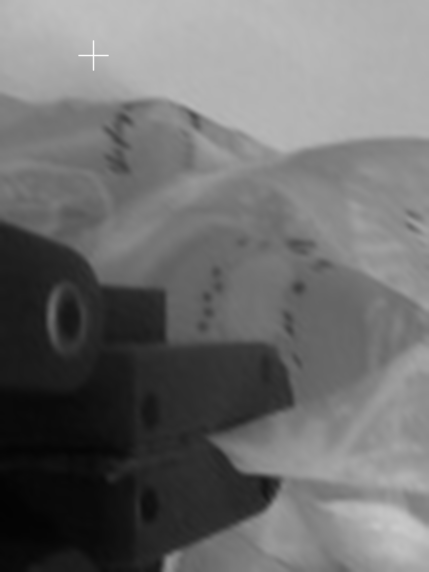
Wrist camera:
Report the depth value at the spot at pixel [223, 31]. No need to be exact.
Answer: 33 cm
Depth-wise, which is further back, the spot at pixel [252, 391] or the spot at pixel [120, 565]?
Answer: the spot at pixel [252, 391]
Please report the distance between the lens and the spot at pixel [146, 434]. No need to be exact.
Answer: 8 cm
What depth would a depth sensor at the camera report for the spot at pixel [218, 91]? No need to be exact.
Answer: 34 cm
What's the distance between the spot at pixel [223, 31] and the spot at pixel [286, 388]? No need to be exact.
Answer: 24 cm
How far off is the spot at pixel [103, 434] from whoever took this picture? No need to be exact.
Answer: 8 cm
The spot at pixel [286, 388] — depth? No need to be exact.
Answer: 12 cm
